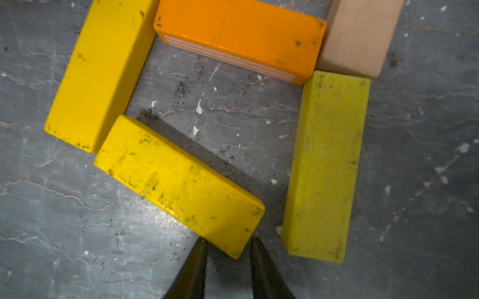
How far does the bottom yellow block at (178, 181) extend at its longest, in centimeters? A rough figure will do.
9 cm.
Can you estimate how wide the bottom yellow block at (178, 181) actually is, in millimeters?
29 mm.
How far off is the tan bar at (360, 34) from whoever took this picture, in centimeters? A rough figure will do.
8 cm.
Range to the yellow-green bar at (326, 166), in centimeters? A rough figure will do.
9 cm.
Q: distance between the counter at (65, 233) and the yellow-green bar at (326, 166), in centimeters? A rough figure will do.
16 cm.
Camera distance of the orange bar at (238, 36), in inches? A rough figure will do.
3 in.
